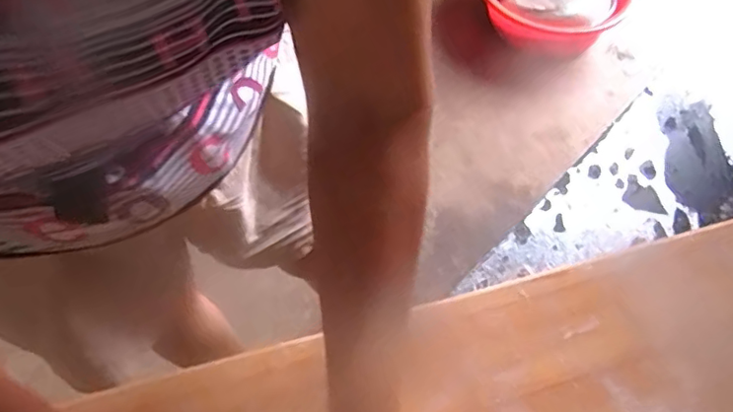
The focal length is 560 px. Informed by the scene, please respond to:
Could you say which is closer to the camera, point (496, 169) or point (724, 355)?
point (724, 355)

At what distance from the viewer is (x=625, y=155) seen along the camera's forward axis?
1.721 ft

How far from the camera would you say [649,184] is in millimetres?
506

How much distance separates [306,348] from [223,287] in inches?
41.20

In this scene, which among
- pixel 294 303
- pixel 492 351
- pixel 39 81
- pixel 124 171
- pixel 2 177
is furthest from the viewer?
pixel 294 303

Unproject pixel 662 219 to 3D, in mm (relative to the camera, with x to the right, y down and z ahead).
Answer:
(271, 13, 485)

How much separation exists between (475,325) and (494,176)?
3.550 feet

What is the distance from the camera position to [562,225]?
0.487 metres

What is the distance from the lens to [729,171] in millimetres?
508

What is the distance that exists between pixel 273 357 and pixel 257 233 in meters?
0.235

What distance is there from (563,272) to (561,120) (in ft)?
4.158

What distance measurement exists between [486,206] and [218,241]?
89.5 centimetres

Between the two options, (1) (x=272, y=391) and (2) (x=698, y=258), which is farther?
(2) (x=698, y=258)

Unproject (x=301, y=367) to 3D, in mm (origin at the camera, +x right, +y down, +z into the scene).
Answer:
(-44, 113, 409)

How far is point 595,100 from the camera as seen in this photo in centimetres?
156.9

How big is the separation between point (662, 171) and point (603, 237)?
10.2 cm

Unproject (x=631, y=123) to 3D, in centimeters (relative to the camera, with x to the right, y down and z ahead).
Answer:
(27.5, -8.5, 54.9)

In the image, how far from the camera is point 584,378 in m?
0.395

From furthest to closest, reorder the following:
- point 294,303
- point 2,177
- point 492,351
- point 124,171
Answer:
point 294,303, point 492,351, point 124,171, point 2,177

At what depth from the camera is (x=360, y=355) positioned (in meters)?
0.314

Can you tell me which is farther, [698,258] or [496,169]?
[496,169]

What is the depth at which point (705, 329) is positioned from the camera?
0.408 m

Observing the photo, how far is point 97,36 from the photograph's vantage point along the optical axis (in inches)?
8.56
